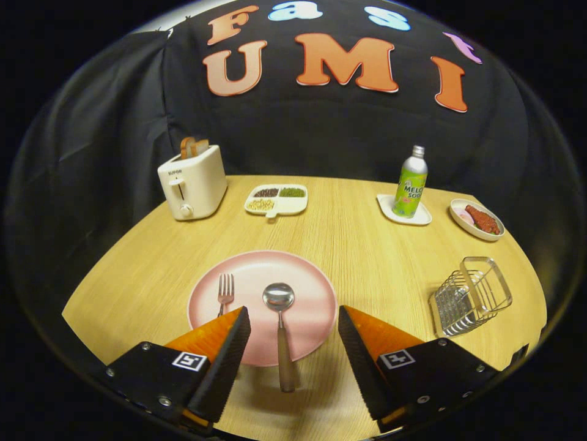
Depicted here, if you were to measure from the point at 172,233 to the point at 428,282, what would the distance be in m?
0.534

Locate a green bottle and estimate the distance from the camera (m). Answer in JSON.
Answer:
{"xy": [410, 184], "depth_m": 0.385}

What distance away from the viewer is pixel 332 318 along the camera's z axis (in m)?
0.217

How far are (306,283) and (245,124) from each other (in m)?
0.712

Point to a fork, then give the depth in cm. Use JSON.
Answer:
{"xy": [225, 289], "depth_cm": 26.7}

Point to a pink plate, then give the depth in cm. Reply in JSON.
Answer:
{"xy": [301, 275], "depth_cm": 29.2}

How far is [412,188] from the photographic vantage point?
1.272 feet

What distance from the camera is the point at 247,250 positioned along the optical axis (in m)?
0.360

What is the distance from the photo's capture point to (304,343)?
194 millimetres

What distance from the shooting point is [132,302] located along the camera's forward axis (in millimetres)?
229

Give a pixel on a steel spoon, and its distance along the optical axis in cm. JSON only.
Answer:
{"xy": [279, 318], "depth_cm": 22.7}

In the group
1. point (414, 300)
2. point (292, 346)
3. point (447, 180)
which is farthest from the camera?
point (447, 180)

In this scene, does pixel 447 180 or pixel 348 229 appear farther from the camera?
pixel 447 180

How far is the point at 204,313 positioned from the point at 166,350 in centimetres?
18.9

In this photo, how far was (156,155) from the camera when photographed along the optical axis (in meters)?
0.748

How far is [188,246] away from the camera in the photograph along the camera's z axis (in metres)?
0.367

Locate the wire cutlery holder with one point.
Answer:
(469, 297)

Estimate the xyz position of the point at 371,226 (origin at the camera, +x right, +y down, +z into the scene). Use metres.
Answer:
(0.172, 0.014, 0.420)

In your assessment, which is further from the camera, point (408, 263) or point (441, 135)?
point (441, 135)

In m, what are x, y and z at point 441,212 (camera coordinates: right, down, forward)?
(0.426, -0.033, 0.463)

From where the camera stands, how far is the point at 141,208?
777mm

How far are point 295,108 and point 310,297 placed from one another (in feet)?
2.262

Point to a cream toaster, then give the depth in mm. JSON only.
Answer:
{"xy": [191, 182], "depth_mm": 394}
